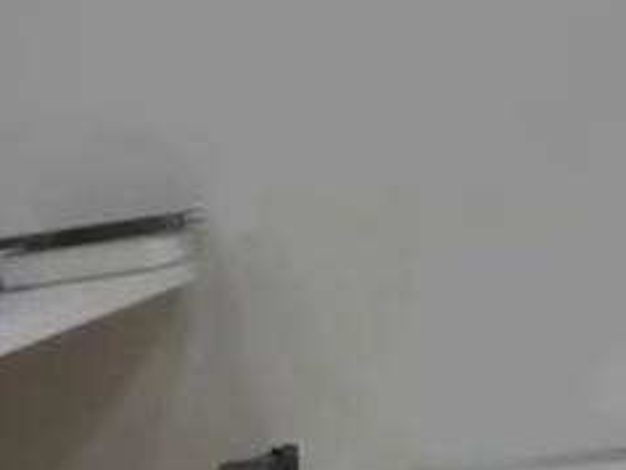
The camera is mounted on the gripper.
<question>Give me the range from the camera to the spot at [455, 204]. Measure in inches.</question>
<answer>Close to 26.7 in.</answer>
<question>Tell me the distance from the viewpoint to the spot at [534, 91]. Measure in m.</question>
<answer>Maybe 0.651 m.</answer>
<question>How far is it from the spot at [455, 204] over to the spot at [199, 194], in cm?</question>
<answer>They're about 21.4 cm apart.</answer>
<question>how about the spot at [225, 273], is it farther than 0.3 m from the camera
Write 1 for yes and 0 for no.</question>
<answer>1</answer>
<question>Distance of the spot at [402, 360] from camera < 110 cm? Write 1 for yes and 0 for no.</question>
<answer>1</answer>
